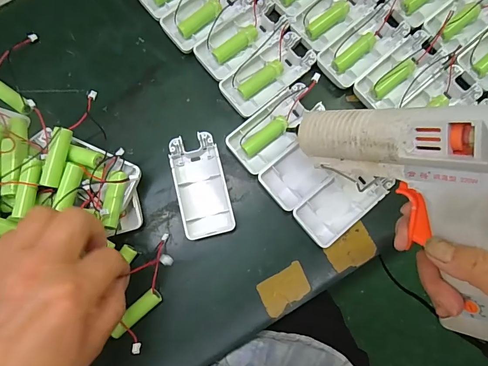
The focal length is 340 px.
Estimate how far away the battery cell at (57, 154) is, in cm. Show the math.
Endpoints: (64, 128), (48, 186)
Physical size ~ 5.0 cm
Apparent size = sqrt((64 - 48)**2 + (186 - 128)**2) = 60 px
Distance = focal length * physical size / apparent size = 340 * 5.0 / 60 = 28.3 cm
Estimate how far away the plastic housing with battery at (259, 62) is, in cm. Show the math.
Endpoints: (235, 110), (312, 50)
Physical size ~ 9.5 cm
Apparent size = sqrt((312 - 235)**2 + (110 - 50)**2) = 98 px
Distance = focal length * physical size / apparent size = 340 * 9.5 / 98 = 33.0 cm
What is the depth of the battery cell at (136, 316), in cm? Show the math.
Endpoints: (111, 334), (159, 292)
Physical size ~ 5.7 cm
Apparent size = sqrt((159 - 111)**2 + (334 - 292)**2) = 64 px
Distance = focal length * physical size / apparent size = 340 * 5.7 / 64 = 30.3 cm
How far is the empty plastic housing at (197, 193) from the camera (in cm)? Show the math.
Endpoints: (180, 136), (204, 238)
Physical size ~ 9.8 cm
Apparent size = sqrt((204 - 180)**2 + (238 - 136)**2) = 105 px
Distance = focal length * physical size / apparent size = 340 * 9.8 / 105 = 31.7 cm
